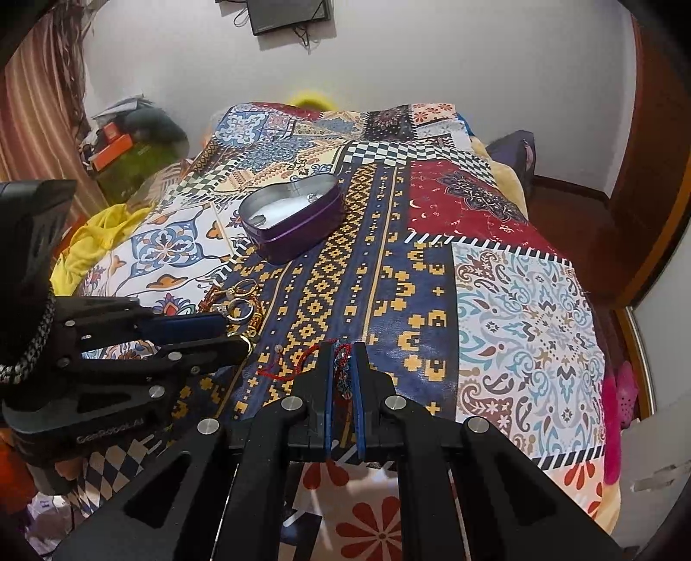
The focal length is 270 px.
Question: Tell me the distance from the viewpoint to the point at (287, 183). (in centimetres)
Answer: 25.9

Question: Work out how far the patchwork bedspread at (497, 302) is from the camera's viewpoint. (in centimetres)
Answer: 14.8

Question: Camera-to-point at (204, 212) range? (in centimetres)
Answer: 30.9

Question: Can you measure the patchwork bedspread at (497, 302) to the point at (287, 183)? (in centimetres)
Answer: 22.2

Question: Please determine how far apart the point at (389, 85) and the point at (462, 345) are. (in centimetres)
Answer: 143.5

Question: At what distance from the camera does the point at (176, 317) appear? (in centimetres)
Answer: 14.5

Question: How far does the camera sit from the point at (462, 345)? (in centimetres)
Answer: 13.1

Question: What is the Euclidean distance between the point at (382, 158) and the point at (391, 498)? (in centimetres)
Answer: 36.1

